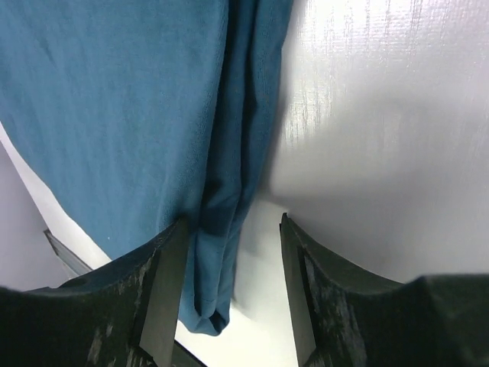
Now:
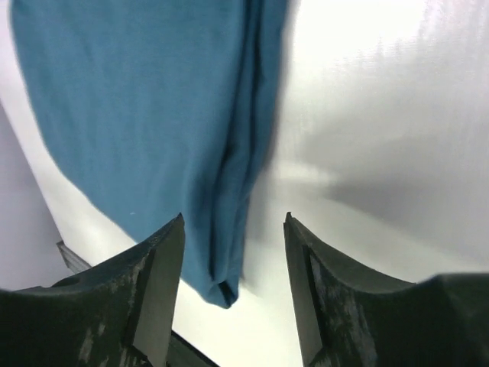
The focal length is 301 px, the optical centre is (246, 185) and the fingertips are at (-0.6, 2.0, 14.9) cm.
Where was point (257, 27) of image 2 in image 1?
[248, 42]
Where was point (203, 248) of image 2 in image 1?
[188, 287]
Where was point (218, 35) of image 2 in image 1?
[195, 55]
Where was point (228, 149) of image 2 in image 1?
[211, 187]
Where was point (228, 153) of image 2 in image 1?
[210, 191]
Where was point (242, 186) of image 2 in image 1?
[232, 222]
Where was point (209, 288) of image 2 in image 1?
[197, 323]
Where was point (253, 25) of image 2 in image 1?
[243, 40]
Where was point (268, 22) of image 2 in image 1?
[264, 37]
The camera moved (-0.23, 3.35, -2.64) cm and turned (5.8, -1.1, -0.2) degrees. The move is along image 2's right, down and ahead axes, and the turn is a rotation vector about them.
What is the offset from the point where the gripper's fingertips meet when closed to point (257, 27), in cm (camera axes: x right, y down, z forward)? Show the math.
In image 1: (248, 42)
Lens distortion: small
Without the rotation = (248, 42) rotated by (-5.8, 1.1, 0.2) degrees = (254, 78)
Shift in y = 78 − 27 = 51 px
Pixels from centre = 78 − 185 = -107 px
Depth = (focal length × move down − pixels from centre × move ahead) ÷ shift = (301 × 3.35 − (-107) × (-2.64)) ÷ 51 = (1008.35 − 282.48) ÷ 51 = 725.87 ÷ 51 = 14.2 cm
Right of the camera = (x − centre x) × depth ÷ focal length = (257 − 246) × 14.2 ÷ 301 = 0.5 cm
Down from the camera = (y − centre y) × depth ÷ focal length = (27 − 185) × 14.2 ÷ 301 = -7.5 cm
Offset = (right, down, depth) − fingertips = (0.5, -7.5, 14.2) − (-0.6, 2.0, 14.9) = (1.1, -9.5, -0.7) cm
Between the fingers? no
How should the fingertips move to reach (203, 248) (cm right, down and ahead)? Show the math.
In image 1: (188, 287)
Lens distortion: small
Without the rotation = (188, 287) rotated by (-5.8, 1.1, 0.2) degrees = (191, 322)
Shift in y = 322 − 248 = 74 px
Pixels from centre = 322 − 185 = 137 px
Depth = (focal length × move down − pixels from centre × move ahead) ÷ shift = (301 × 3.35 − 137 × (-2.64)) ÷ 74 = (1008.35 − (-361.68)) ÷ 74 = 1370.03 ÷ 74 = 18.5 cm
Right of the camera = (x − centre x) × depth ÷ focal length = (203 − 246) × 18.5 ÷ 301 = -2.6 cm
Down from the camera = (y − centre y) × depth ÷ focal length = (248 − 185) × 18.5 ÷ 301 = 3.9 cm
Offset = (right, down, depth) − fingertips = (-2.6, 3.9, 18.5) − (-0.6, 2.0, 14.9) = (-2.0, 1.9, 3.6) cm
Between the fingers? no
